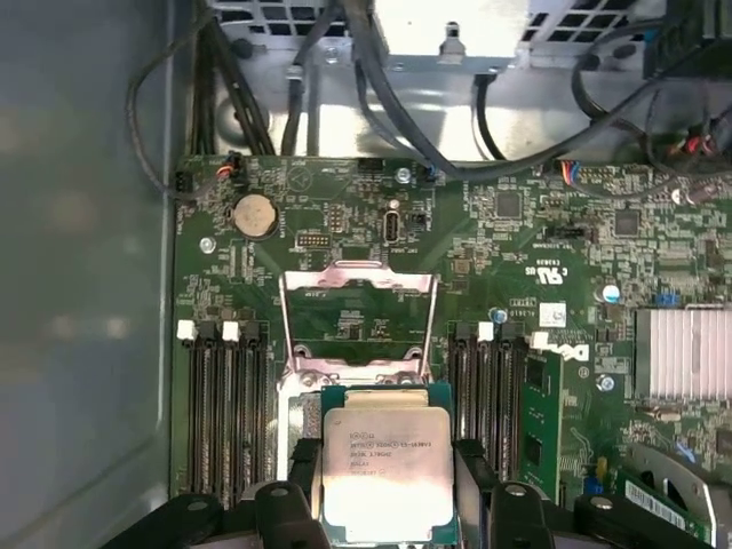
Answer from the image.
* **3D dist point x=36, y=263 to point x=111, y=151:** 5.8cm
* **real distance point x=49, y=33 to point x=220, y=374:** 14.7cm
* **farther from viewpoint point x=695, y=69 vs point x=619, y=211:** Point x=619, y=211
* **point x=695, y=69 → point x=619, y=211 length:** 7.0cm
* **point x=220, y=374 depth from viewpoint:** 21.7cm
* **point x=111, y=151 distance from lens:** 16.9cm
